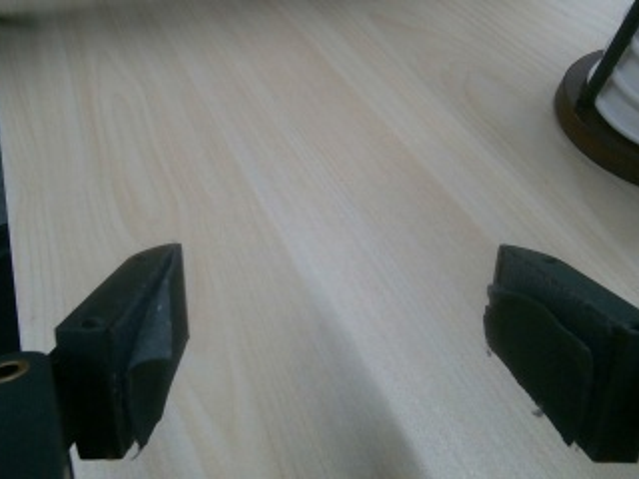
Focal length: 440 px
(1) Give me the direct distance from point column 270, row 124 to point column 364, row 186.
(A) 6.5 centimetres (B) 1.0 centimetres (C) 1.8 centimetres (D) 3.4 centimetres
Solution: (A) 6.5 centimetres
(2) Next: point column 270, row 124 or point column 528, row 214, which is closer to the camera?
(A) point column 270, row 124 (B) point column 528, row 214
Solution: (B) point column 528, row 214
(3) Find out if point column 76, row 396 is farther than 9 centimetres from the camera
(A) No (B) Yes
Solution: (A) No
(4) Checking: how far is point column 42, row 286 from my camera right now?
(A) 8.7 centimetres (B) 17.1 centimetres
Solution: (B) 17.1 centimetres
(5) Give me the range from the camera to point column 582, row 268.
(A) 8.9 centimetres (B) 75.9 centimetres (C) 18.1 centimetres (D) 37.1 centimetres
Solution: (C) 18.1 centimetres
